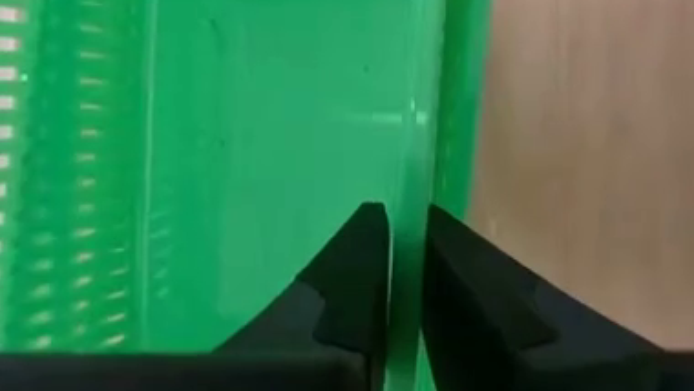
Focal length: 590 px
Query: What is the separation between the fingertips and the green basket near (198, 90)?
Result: about 3.7 inches
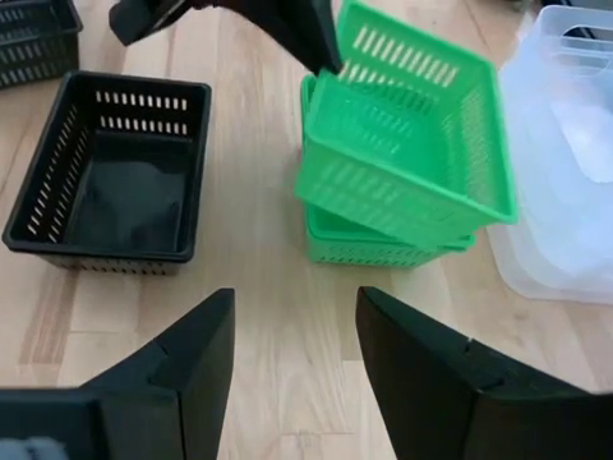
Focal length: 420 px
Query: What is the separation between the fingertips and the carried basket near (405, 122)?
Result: about 9.0 inches
